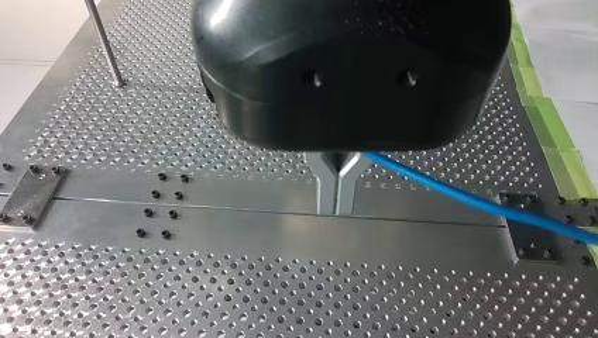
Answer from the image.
Does the point at (x=467, y=234) sit beyond the 720 millimeters mark from the camera? Answer yes or no.
Answer:
No.
Is the point at (x=23, y=44) in front of the point at (x=105, y=158), as seen from the camera? Answer yes or no.
Answer:
No.
Does the gap between the lens and the point at (x=181, y=134) exceed 400 millimeters? Answer yes or no.
Answer:
Yes.
the depth at the point at (x=467, y=204)?
Answer:
559 millimeters.
How much farther from the viewer is the point at (x=26, y=80) than the point at (x=140, y=276)?
Answer:
1291 millimeters.
Give me the direct distance from the point at (x=26, y=80) to the point at (x=181, y=134).
Answer:
1539 millimeters.
What's the distance between the point at (x=140, y=276) and the point at (x=23, y=44)?
Answer:
1750 millimeters.
